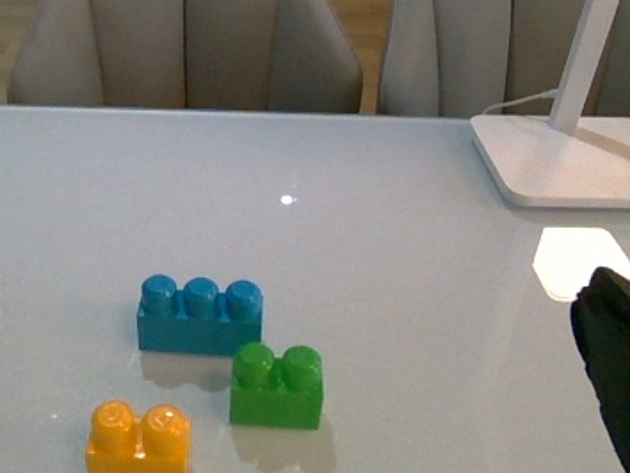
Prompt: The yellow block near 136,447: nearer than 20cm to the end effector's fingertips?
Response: No

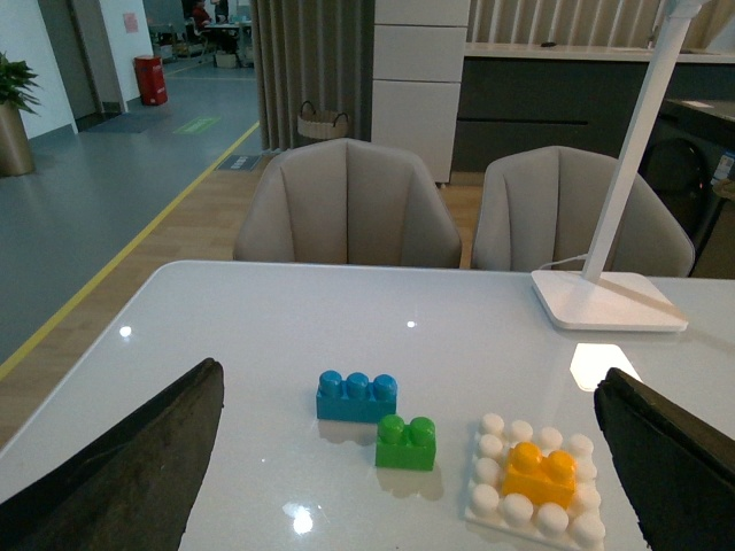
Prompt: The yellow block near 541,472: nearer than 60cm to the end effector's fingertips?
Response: Yes

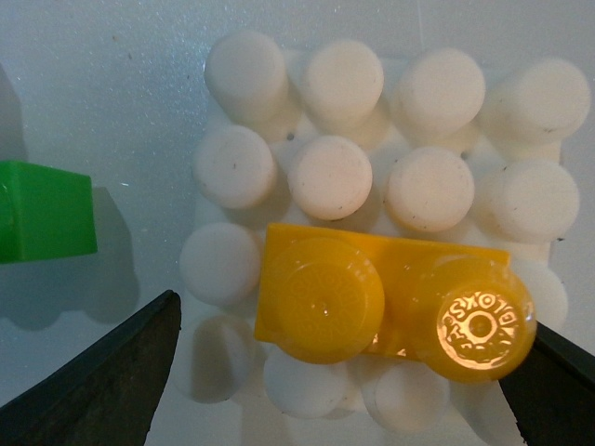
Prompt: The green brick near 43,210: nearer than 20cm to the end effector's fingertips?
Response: Yes

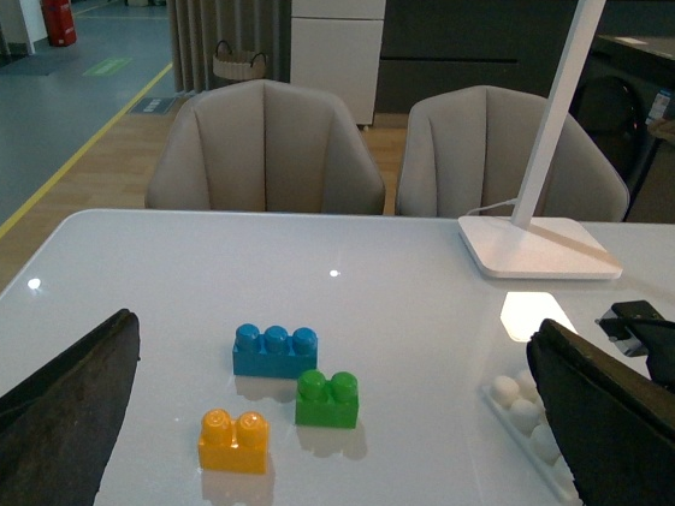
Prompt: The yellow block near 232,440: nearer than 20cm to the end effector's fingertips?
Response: No

